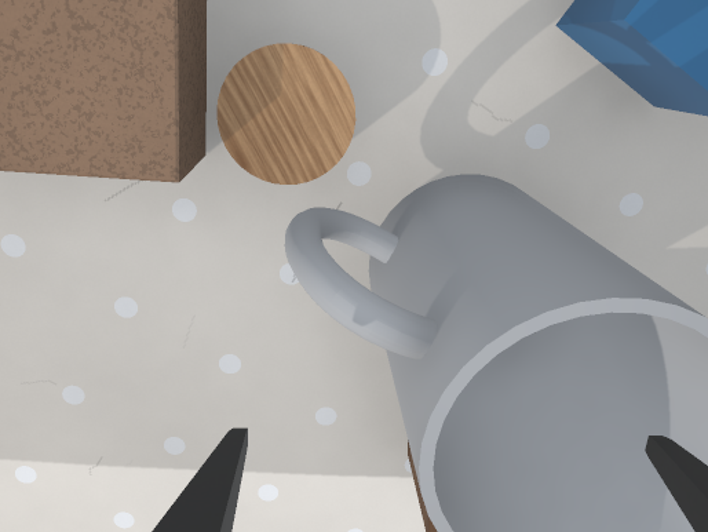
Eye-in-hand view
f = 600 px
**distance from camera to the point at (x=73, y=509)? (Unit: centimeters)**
26.2

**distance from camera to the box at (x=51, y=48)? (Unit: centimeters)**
15.4

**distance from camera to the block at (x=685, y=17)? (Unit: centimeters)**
16.2

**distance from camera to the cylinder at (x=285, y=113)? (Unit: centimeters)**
18.7

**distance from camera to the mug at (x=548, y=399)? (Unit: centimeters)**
19.8

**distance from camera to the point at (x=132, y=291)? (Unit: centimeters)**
22.9

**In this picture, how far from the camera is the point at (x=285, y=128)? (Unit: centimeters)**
18.8

